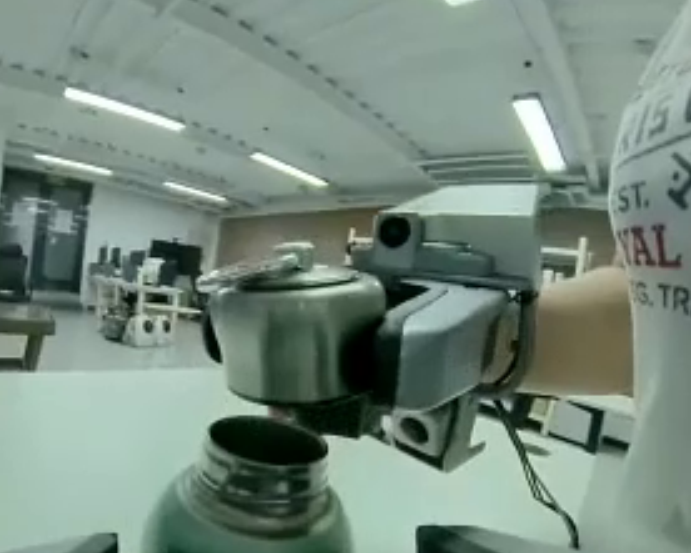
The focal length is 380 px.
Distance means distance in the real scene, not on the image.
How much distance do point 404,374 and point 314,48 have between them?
11.094ft

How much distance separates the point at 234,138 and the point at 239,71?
5.081 ft

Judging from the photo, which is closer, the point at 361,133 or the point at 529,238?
the point at 529,238

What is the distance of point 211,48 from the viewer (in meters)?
2.933

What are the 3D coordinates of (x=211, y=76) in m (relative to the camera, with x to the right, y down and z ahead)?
(-1.190, -1.950, 3.344)

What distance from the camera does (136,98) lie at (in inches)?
146.75

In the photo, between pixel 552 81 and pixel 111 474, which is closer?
pixel 111 474

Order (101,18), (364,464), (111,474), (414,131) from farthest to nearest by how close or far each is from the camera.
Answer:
(414,131), (101,18), (364,464), (111,474)

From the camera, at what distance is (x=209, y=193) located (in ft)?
16.788

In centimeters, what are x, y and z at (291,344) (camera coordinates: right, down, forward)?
(-1.3, 1.7, 9.3)

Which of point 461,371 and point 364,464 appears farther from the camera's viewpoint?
point 364,464

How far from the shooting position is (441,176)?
4.735m

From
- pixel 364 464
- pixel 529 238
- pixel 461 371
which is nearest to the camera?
pixel 461 371

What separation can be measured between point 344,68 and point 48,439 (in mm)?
3504

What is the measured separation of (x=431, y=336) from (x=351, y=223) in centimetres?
536.2

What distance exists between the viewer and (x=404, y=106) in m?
3.647

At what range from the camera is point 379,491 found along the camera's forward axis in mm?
312

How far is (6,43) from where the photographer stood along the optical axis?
2446mm

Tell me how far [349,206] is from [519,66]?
3075 mm

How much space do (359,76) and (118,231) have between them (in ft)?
12.018

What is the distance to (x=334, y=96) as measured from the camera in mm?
3420

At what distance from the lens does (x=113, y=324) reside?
4050 millimetres

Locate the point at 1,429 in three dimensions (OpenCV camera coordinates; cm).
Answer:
(-31.4, 13.1, 24.0)
